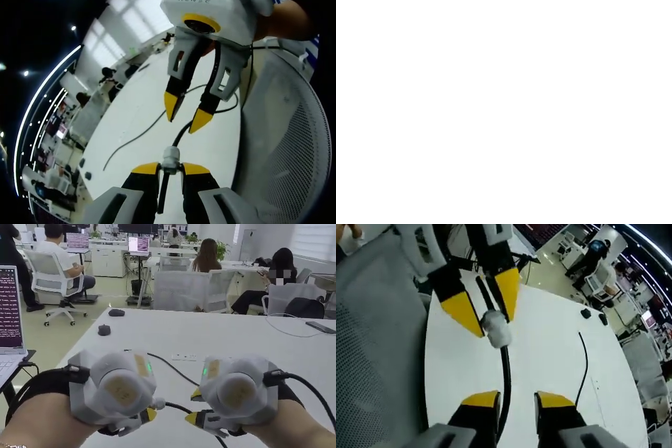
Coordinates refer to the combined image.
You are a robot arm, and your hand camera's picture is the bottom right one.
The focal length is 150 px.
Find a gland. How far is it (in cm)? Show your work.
Location: (495, 327)
Edges: (485, 333), (507, 323)
Size in the image = √((507 − 485)² + (333 − 323)²) = 24 px
Physical size ≈ 1.9 cm
Depth = focal length × physical size ÷ size in the image = 150 × 1.9 ÷ 24 = 11.9 cm
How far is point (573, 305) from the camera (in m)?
0.81
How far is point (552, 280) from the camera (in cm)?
291.2
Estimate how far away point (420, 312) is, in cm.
30.1
